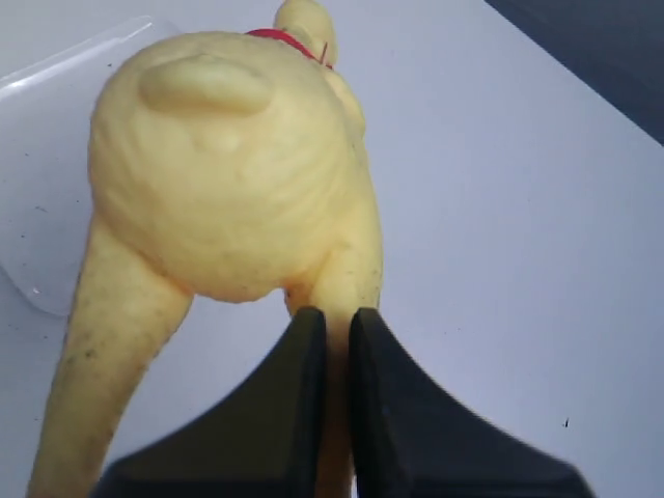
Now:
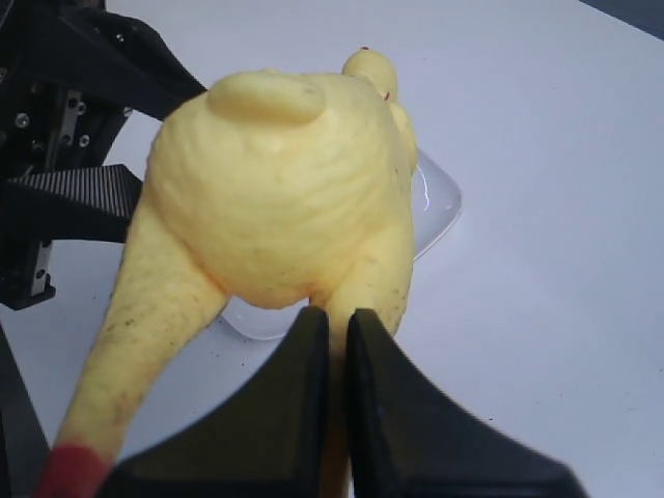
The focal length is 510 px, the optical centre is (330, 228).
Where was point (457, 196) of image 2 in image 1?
hidden
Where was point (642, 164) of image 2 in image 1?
[457, 137]
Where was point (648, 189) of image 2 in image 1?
[459, 162]
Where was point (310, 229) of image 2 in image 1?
moved
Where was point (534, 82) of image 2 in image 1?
[373, 42]
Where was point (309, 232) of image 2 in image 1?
moved
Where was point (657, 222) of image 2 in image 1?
[461, 194]
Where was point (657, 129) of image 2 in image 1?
[475, 102]
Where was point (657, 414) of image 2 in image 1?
[438, 369]
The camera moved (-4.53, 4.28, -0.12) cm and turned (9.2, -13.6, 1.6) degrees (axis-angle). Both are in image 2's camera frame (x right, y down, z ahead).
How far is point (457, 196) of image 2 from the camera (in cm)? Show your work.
In image 1: hidden, so can't triangulate
Depth by eye ≈ 47.8 cm
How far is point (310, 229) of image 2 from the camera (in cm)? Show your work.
In image 1: it moved, so can't triangulate
Depth by eye ≈ 11.5 cm
